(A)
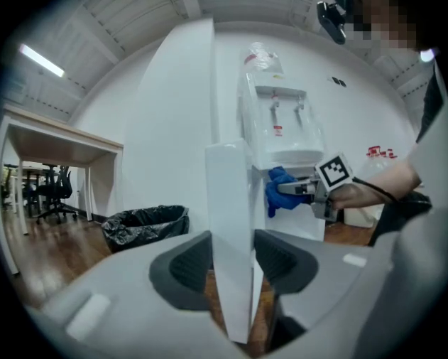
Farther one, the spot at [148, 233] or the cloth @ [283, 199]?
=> cloth @ [283, 199]
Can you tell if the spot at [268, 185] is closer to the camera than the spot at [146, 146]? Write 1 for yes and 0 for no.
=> 1
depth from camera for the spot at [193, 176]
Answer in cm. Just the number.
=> 41.7
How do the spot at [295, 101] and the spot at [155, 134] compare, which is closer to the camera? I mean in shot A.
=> spot at [295, 101]
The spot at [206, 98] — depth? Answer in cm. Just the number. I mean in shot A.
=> 42.7
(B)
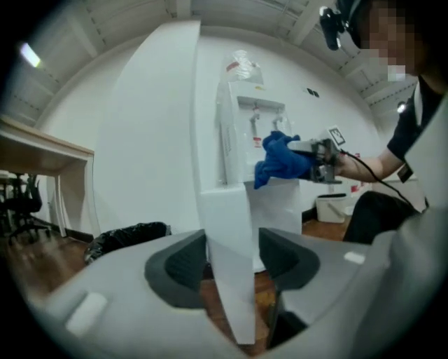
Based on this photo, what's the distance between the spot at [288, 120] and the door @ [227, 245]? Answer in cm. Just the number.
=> 54.9
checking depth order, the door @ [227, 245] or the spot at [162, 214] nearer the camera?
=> door @ [227, 245]
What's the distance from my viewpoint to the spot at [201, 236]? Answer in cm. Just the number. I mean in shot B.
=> 8.2
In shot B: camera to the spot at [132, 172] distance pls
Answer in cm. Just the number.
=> 34.3
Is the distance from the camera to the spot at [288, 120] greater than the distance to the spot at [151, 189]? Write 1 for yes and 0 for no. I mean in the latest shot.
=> 1
